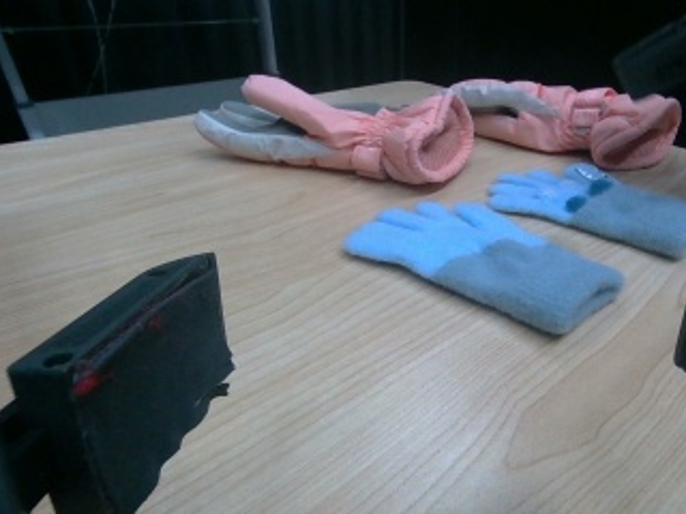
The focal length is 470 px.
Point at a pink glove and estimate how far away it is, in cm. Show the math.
Location: (545, 118)
Endpoints: (559, 151), (568, 89)
Size in the image = √((568 − 559)² + (151 − 89)²) = 63 px
True size ≈ 5.2 cm
Depth = focal length × true size ÷ size in the image = 470 × 5.2 ÷ 63 = 38.8 cm
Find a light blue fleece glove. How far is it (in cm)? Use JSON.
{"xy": [642, 219], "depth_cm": 26.7}
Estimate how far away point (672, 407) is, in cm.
16.7
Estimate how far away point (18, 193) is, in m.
0.31
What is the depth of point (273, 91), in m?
0.34
